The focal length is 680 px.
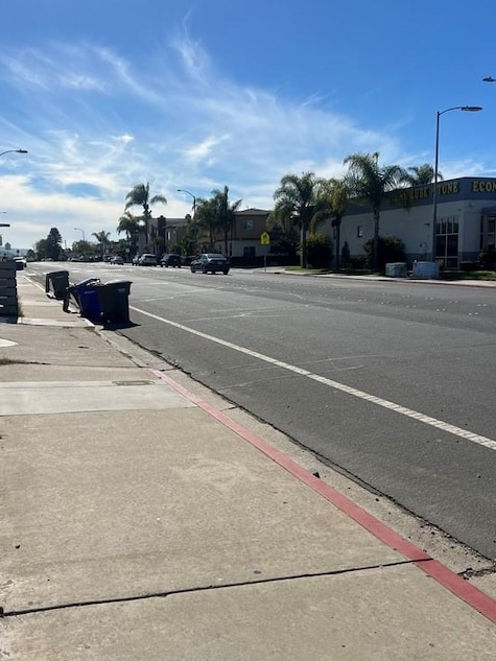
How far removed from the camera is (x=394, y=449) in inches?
244

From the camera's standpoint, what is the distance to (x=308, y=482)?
17.2 ft

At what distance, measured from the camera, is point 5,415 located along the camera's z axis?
273 inches

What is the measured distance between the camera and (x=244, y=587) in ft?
11.9

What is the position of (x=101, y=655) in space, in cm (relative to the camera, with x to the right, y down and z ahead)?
(-65, 145, 300)

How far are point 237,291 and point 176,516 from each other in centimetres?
2382

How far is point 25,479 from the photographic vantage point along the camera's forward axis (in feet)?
16.7

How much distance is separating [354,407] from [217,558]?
402 cm

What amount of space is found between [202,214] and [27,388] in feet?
229

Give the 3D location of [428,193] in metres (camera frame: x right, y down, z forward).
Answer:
(12.49, -9.47, 47.21)

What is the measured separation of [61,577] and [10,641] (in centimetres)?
59

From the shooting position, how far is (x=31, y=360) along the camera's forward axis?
10458 mm

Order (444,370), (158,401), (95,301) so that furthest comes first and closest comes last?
1. (95,301)
2. (444,370)
3. (158,401)

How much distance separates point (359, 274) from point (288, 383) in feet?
129

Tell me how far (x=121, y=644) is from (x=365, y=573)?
1.44m

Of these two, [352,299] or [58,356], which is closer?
[58,356]

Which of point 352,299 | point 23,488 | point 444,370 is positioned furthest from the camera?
point 352,299

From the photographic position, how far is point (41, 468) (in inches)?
210

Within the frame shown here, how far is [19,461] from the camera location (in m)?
5.50

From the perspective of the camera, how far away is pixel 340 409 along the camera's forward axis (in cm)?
763

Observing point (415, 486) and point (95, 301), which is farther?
point (95, 301)

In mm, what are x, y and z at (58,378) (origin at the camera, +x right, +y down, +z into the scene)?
(-2559, 650, 9116)

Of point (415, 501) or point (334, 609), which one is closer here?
point (334, 609)
